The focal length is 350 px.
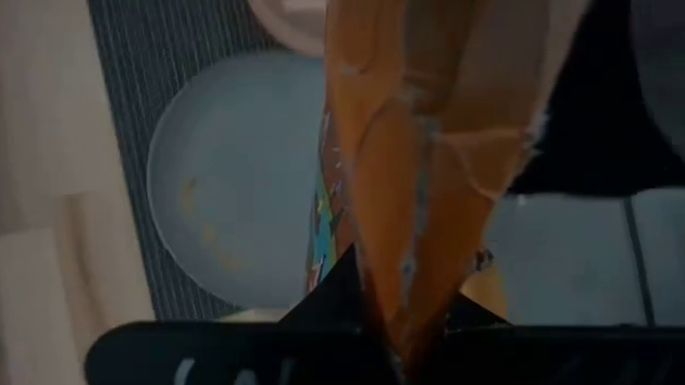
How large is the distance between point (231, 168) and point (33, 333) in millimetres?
214

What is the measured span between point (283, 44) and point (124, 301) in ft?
0.975

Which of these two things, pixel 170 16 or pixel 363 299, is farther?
pixel 170 16

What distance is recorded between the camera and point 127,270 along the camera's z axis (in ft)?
1.048

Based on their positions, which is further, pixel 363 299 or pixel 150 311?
pixel 150 311

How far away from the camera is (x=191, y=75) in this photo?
0.356 metres

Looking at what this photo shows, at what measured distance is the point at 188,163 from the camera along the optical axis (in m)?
0.344

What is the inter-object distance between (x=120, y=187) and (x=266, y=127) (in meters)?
0.150

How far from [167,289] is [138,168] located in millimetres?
118

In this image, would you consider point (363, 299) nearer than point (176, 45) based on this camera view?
Yes

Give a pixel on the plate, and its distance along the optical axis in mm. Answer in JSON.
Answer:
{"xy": [234, 183], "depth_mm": 361}

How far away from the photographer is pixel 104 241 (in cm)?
31.5

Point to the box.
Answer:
[405,307]

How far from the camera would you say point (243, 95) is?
0.370 meters

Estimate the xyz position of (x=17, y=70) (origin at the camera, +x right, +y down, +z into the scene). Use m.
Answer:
(-0.279, -0.105, 0.303)

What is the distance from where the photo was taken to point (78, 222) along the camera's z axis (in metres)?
0.309

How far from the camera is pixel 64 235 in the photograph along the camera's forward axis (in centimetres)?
30.4

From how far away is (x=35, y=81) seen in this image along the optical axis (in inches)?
12.08

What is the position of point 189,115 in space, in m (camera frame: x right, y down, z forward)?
(-0.149, -0.075, 0.344)
